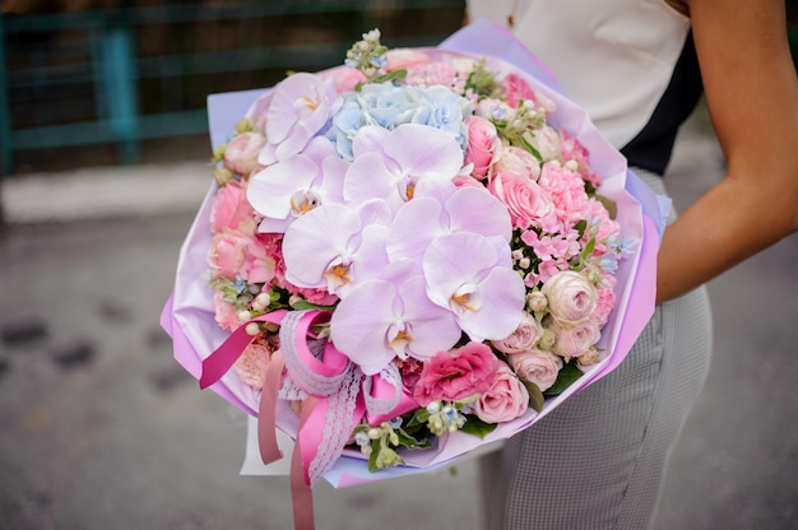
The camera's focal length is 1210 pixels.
**What's the distance to the lilac wrapping paper at (616, 334) from the camera position? Give it in centimeters.**
97.1

**Grasp planning: width of the bouquet of flowers? Give it in centimeters.**
38.8

**The blue hydrangea — depth? Give it in centimeters.**
98.1

**The lilac wrapping paper at (616, 334): how wide? Give it in centimeters.**
44.0

**What's the pink orchid flower at (391, 321)'s width? Give it in centimeters.**
9.4

